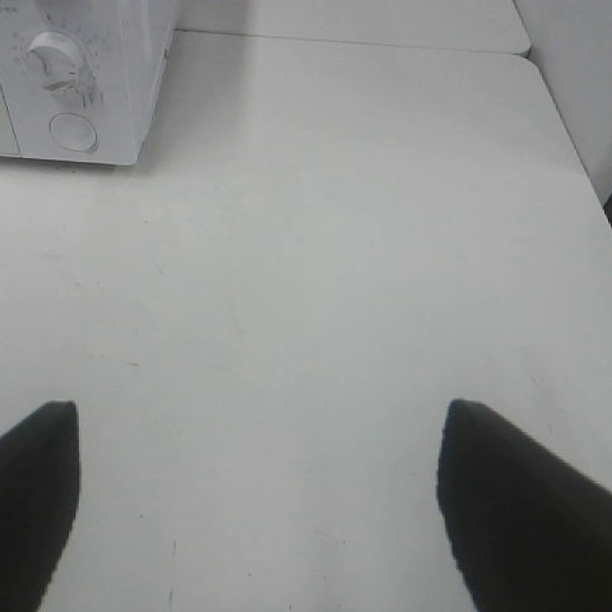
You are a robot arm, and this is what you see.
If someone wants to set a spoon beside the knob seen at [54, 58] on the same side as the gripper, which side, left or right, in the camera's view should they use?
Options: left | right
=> right
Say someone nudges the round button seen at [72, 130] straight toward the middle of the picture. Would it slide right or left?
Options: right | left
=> right
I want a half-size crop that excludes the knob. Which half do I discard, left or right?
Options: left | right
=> left
